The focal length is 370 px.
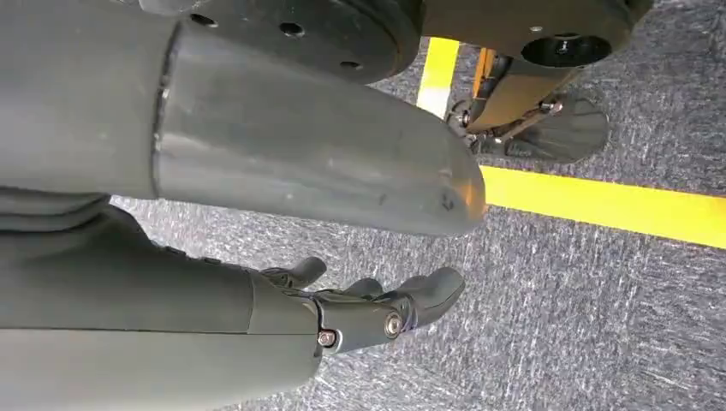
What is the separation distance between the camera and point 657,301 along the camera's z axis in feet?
1.56

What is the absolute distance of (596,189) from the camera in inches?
20.64

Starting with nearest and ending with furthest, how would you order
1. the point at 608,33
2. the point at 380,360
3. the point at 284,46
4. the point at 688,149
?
the point at 284,46
the point at 608,33
the point at 688,149
the point at 380,360

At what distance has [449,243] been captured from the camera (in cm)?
64.5

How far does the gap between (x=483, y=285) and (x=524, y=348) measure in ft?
0.36

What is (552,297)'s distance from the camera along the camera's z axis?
0.55 meters

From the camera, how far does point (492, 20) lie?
19.3 centimetres

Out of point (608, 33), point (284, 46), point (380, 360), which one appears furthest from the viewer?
point (380, 360)

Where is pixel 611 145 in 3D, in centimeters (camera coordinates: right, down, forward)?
(34.8, -8.7, 51.5)

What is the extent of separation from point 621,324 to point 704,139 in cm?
25.9

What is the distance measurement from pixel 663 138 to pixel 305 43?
0.54 metres

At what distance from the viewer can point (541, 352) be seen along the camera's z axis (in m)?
0.55

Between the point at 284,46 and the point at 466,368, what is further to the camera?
the point at 466,368

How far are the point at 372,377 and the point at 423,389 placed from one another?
0.11 meters

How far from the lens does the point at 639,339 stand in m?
0.48

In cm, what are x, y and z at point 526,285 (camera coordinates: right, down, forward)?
(25.2, 11.9, 56.9)

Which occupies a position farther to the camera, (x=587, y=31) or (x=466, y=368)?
(x=466, y=368)

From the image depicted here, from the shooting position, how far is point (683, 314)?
461mm

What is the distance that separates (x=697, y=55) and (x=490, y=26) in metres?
0.46

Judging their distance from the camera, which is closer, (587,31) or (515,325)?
(587,31)

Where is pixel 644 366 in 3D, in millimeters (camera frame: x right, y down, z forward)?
(367, 207, 480)

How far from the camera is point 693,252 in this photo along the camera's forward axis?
0.46 metres

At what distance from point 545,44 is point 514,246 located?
1.330 feet
